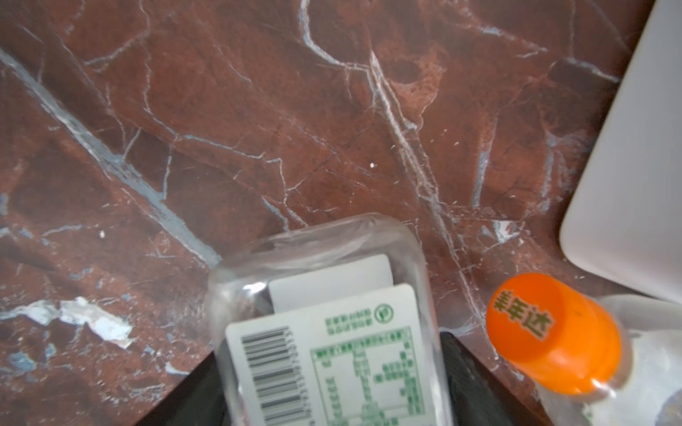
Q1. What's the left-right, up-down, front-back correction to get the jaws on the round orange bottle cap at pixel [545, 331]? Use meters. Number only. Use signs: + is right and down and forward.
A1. [0.062, -0.026, -0.013]

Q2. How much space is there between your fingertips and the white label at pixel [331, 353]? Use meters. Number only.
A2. 0.033

